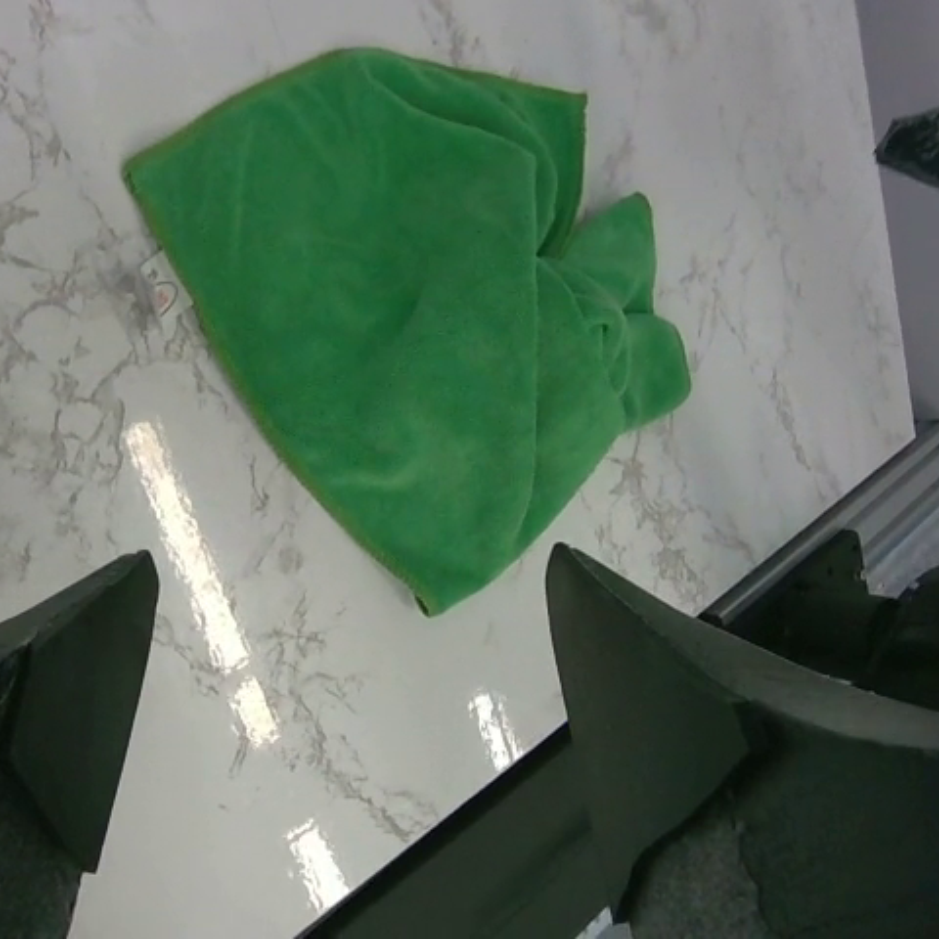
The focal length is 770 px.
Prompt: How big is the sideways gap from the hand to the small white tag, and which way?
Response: The lateral move that lines the hand up with the small white tag is 73 mm to the left.

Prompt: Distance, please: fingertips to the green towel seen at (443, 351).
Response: The green towel is located 213 mm from the end effector's fingertips.

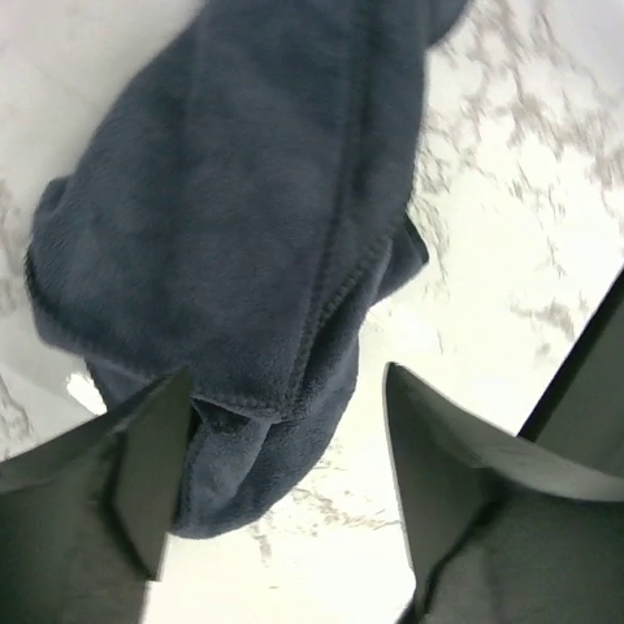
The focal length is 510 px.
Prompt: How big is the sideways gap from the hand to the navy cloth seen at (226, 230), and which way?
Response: The lateral move that lines the hand up with the navy cloth seen at (226, 230) is 24 mm to the left.

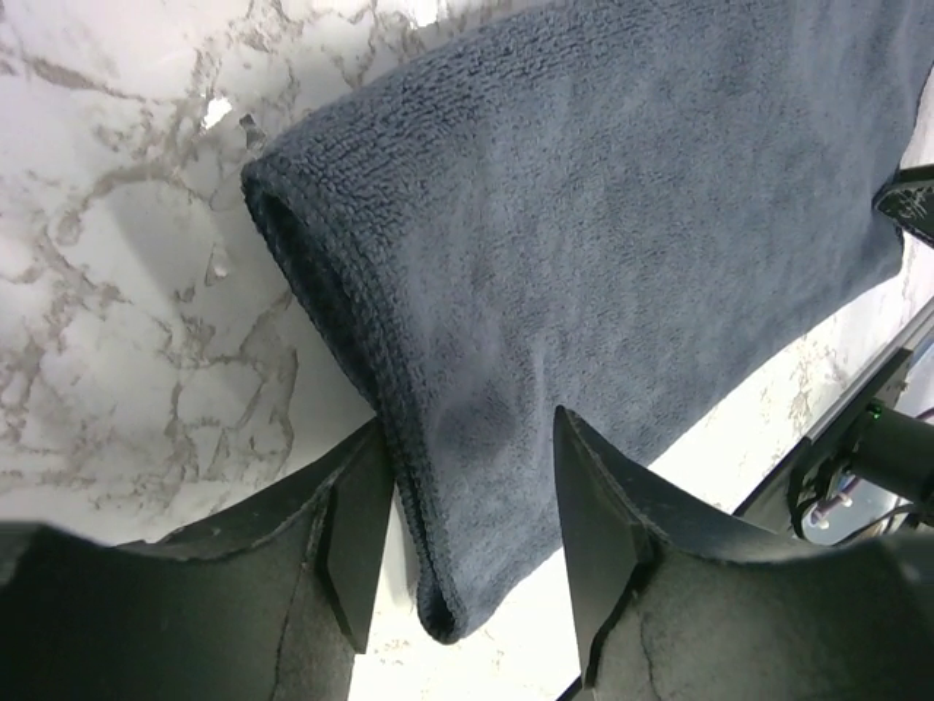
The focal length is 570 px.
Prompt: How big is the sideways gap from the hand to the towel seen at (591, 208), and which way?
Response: The lateral move that lines the hand up with the towel is 31 mm to the right.

